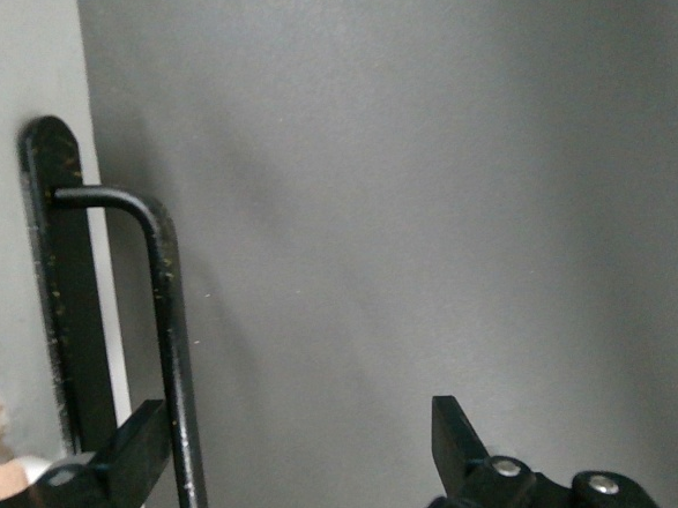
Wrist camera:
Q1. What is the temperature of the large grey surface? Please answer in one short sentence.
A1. The temperature of the surface cannot be determined from a photo.

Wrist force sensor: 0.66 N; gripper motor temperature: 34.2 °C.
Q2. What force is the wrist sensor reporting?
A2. 0.66 N

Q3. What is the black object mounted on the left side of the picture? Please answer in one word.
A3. Handle

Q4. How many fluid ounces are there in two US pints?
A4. 32 US fluid ounces

Q5. Which of the point at (320, 400) and the handle at (168, 358) is at the front, depth-wise? Tell me briefly.
A5. Should be the handle at (168, 358).

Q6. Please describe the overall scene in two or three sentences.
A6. The photo shows a close view of a plain grey surface beside a lighter strip on the left, where a worn black handle is mounted. Black gripper fingers with metal screws are visible along the bottom edge, one of them close to the handle.

